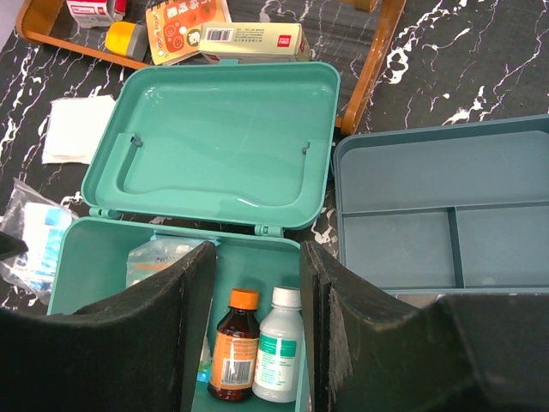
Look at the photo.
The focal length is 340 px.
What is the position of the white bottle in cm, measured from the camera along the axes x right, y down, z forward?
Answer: (0.4, 13.0, 30.1)
